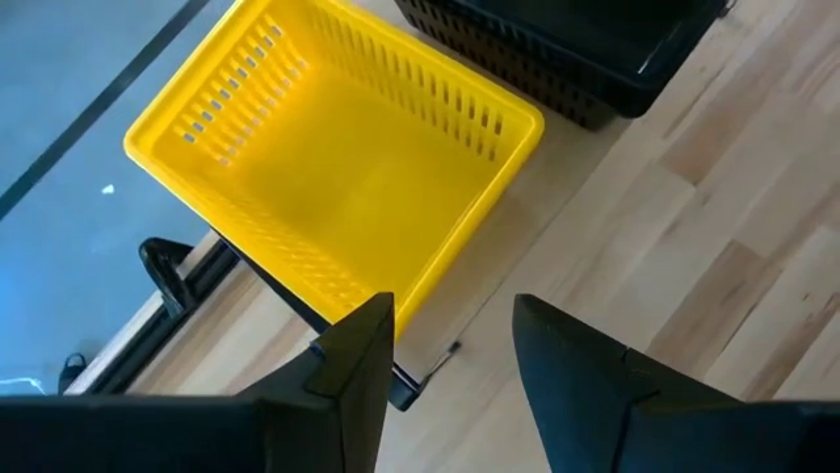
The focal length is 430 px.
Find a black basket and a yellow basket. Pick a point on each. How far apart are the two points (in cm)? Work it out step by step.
Black basket: pixel (593, 92), depth ≈ 19.4 cm
Yellow basket: pixel (334, 142), depth ≈ 24.6 cm
Gap across the image ≈ 13.0 cm
Depth gap = 24.6 − 19.4 = 5.2 cm
Total distance = √(gap across the image² + depth gap²) = √(13.0² + 5.2²) = 14.0 cm
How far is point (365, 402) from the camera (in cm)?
7.1
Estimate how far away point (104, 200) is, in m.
1.500
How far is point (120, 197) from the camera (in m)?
1.496
